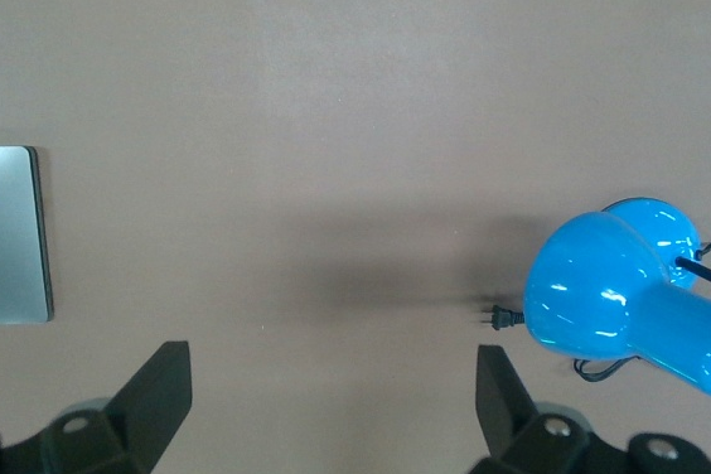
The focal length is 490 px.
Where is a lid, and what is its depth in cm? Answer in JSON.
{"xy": [6, 235], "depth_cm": 56.4}
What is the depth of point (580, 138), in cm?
55.2
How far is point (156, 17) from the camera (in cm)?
54.1
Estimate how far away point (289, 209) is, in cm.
56.6
